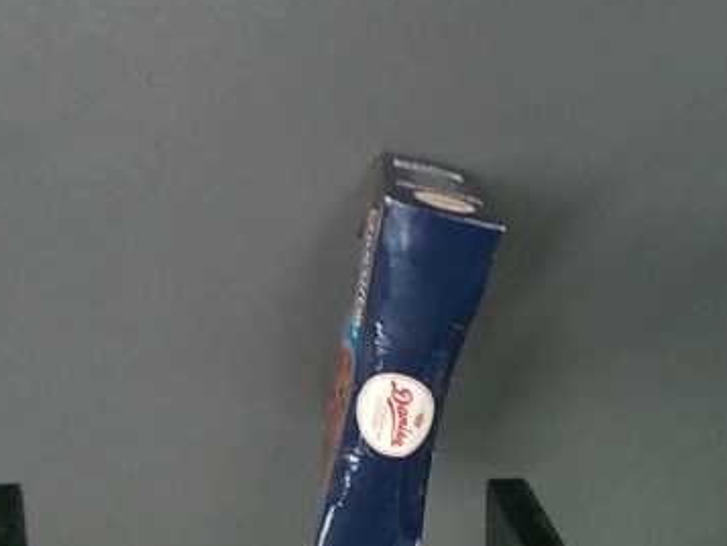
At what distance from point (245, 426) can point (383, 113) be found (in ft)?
0.622

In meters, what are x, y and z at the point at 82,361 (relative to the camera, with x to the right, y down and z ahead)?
(-0.154, 0.048, 0.426)

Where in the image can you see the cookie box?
(406, 381)

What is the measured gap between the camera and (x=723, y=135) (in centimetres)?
38.3

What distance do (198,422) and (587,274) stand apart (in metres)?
0.223

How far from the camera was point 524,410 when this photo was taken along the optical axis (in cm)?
43.0

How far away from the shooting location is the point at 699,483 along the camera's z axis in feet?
1.455

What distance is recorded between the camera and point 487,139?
38.2cm

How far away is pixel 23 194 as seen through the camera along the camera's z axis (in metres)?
0.396

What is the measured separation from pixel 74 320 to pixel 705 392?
1.102 feet

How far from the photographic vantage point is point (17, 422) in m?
0.435

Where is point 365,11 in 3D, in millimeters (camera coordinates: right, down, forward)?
(1, -122, 364)

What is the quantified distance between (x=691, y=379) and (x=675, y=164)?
0.381 feet

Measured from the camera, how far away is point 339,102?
0.379m

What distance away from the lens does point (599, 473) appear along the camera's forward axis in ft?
1.446
